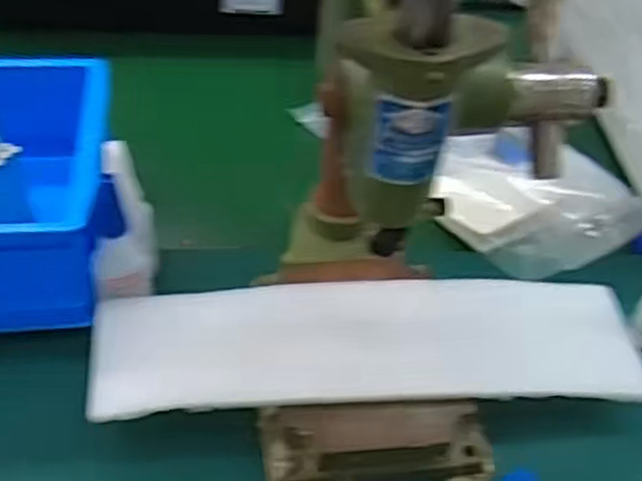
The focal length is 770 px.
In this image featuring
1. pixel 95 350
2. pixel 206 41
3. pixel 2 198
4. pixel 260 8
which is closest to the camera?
pixel 95 350

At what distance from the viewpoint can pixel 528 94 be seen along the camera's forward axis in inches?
14.08

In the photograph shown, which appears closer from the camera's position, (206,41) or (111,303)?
(111,303)

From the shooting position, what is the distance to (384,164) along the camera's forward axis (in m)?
0.35

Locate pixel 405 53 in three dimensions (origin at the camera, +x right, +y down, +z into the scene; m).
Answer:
(0.033, -0.073, 0.309)

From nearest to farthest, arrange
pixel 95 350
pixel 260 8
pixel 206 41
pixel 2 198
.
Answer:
pixel 95 350, pixel 2 198, pixel 260 8, pixel 206 41

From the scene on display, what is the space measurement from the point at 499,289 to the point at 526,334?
3.3 cm

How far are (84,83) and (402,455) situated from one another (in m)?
0.34

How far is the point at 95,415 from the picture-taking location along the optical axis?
41.5 centimetres

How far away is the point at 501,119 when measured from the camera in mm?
361

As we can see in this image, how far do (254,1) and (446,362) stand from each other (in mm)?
414

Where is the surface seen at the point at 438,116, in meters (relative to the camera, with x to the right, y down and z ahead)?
(0.049, -0.051, 0.327)

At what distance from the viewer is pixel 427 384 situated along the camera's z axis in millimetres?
458

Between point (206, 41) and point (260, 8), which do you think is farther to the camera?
point (206, 41)

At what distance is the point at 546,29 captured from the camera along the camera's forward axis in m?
0.37

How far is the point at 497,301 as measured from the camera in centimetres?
48.4

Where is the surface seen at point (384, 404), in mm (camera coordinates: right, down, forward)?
(36, 95, 442)

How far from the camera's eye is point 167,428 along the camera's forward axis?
18.47 inches

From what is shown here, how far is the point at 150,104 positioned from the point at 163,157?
2.31 inches

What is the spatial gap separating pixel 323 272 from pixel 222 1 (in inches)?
13.23

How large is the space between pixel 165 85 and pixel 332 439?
53.6 cm

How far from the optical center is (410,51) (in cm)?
30.9

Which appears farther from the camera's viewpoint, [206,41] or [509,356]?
[206,41]
